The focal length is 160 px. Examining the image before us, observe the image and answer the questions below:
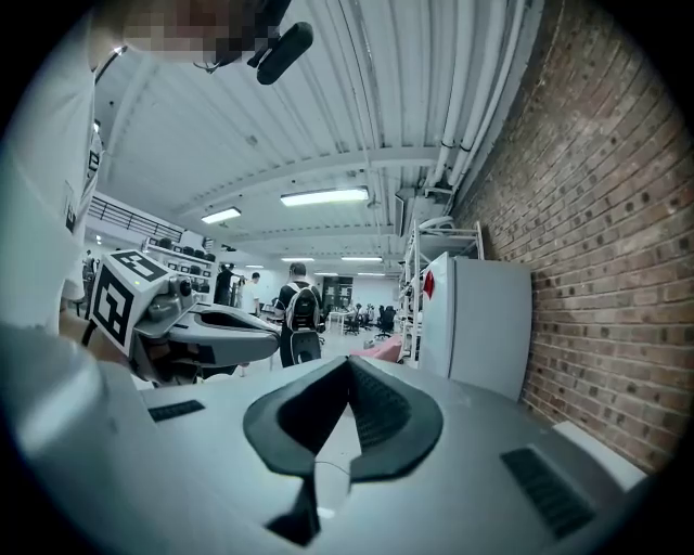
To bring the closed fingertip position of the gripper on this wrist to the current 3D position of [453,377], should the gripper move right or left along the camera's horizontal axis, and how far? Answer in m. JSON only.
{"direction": "right", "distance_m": 0.526}

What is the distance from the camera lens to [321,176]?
2.066m

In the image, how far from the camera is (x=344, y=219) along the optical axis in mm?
3317

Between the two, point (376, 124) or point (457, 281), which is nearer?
point (457, 281)

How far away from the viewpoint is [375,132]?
4.429ft

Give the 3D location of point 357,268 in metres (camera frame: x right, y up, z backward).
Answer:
(0.237, 0.177, -4.356)

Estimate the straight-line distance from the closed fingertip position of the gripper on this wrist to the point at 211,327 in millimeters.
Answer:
113

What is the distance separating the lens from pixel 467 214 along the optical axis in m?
1.556

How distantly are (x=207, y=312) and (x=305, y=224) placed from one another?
12.552ft

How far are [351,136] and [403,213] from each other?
131.7 centimetres

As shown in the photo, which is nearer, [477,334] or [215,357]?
[215,357]

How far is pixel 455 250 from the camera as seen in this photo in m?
1.574

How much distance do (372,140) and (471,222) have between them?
4.569ft

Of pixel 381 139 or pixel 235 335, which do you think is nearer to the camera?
pixel 235 335

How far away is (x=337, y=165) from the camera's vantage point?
1.636 metres

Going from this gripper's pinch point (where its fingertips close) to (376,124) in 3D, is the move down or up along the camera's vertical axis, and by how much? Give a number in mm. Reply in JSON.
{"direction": "up", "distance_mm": 1549}

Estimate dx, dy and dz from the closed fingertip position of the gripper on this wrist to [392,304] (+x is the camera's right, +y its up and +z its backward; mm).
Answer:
(1207, -754, -4264)

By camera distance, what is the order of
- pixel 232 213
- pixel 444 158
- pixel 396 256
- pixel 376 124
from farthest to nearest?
pixel 396 256 → pixel 232 213 → pixel 376 124 → pixel 444 158

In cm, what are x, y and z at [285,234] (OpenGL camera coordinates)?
(-159.9, 102.6, -393.9)

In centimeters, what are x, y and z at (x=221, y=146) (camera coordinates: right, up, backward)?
(-159.2, 161.1, -141.5)

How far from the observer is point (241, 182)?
80.57 inches

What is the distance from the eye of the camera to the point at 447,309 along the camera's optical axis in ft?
2.310

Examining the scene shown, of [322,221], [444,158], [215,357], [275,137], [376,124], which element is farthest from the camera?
[322,221]

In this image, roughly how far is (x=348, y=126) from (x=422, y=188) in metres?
1.222

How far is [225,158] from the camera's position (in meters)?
1.619

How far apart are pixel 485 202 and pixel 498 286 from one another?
40.22 inches

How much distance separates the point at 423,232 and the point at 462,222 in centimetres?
81.2
